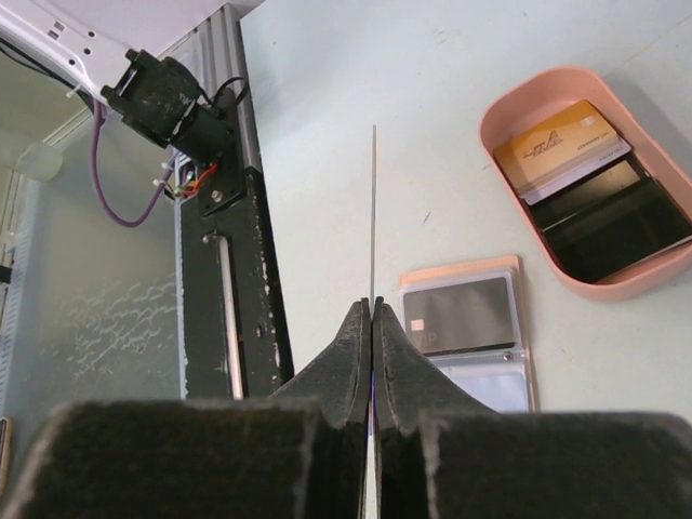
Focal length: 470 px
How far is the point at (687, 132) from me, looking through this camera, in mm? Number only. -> 333
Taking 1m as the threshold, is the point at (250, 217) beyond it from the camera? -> No
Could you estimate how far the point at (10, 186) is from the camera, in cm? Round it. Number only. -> 95
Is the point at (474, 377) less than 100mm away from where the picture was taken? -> No
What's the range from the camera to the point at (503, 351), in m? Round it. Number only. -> 0.34
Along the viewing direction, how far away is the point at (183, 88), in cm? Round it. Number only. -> 52
